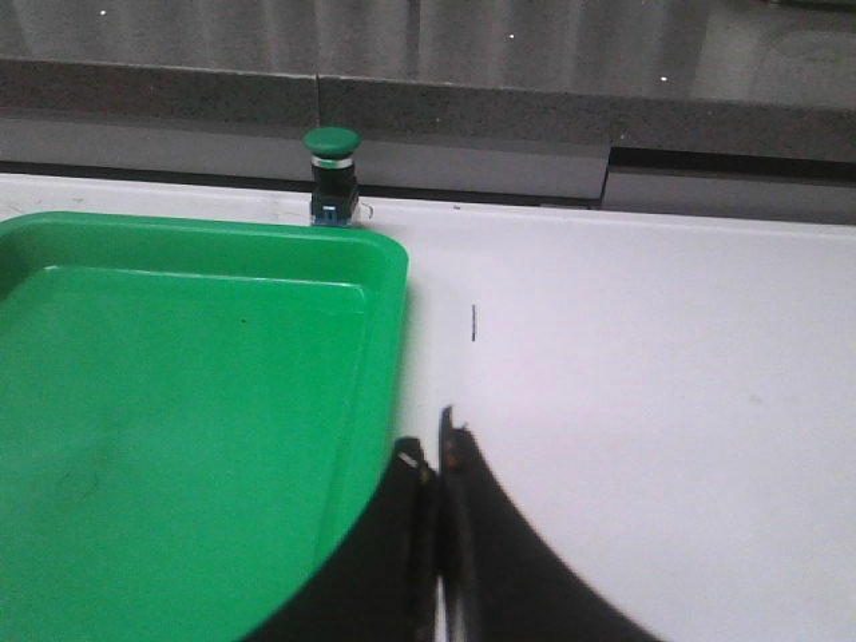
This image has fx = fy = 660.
Operator: Find the offset of the green cap from the fingertip point, expressed in the gripper frame. Give it in metres.
Robot: 0.070 m left, 0.020 m up, 0.346 m forward
Operator: How far left/right must the TCP travel to sit in line with the green tray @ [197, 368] in metres?
Robot: 0.125 m left
Operator: What distance along the pointing axis separates the jaws from the green tray in metres?
Robot: 0.218 m
